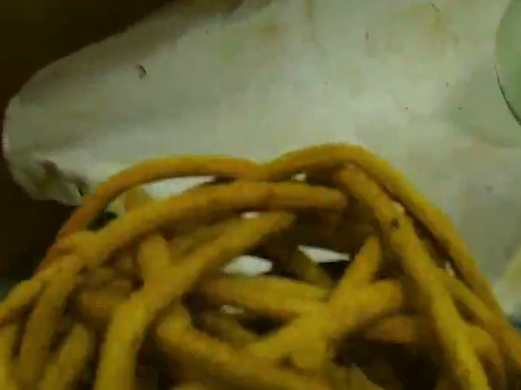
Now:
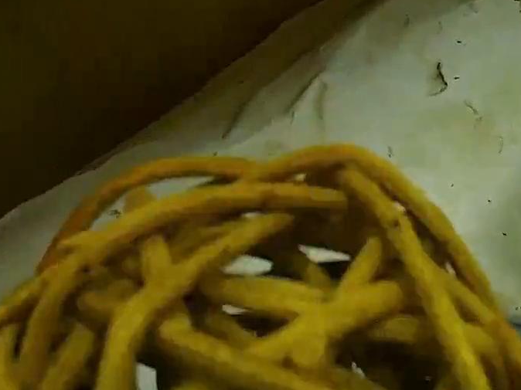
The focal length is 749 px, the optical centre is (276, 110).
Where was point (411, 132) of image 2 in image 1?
[384, 20]
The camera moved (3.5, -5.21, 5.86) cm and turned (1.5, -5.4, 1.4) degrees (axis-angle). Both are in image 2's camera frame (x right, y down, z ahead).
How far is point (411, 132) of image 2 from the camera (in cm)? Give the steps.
Match in image 1: (384, 20)
Lens distortion: small
With the camera's turn undone = (384, 20) rotated by (-1.5, 5.4, -1.4) degrees = (455, 35)
Parallax in y = 35 - 132 = -97 px
Pixels from centre = 35 - 110 = -75 px
Depth = (focal length * move down - pixels from centre * move ahead) / parallax = (749 * (-5.21) - (-75) * 5.86) / (-97) = (-3902.29 - (-439.5)) / (-97) = -3462.79 / (-97) = 35.7 cm
